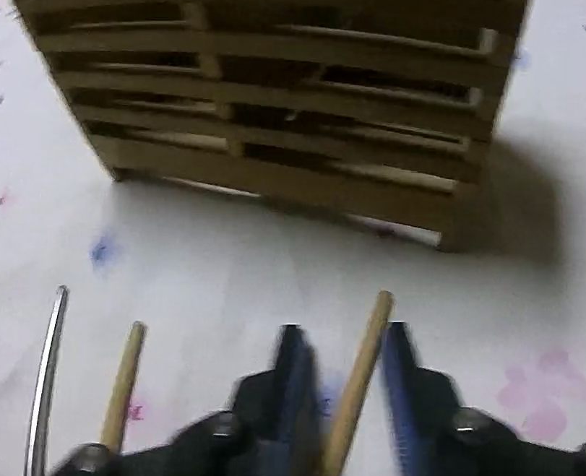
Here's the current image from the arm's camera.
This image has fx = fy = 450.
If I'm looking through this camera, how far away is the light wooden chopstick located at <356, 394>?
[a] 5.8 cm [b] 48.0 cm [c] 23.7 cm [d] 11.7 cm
d
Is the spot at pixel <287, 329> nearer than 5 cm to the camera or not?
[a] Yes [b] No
b
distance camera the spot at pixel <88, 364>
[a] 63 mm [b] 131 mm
b
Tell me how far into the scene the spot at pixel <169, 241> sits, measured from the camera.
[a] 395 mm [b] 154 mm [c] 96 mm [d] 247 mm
b
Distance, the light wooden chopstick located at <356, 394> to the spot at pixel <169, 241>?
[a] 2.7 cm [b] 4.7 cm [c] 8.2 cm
c
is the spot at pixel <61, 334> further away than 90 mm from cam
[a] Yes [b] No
a
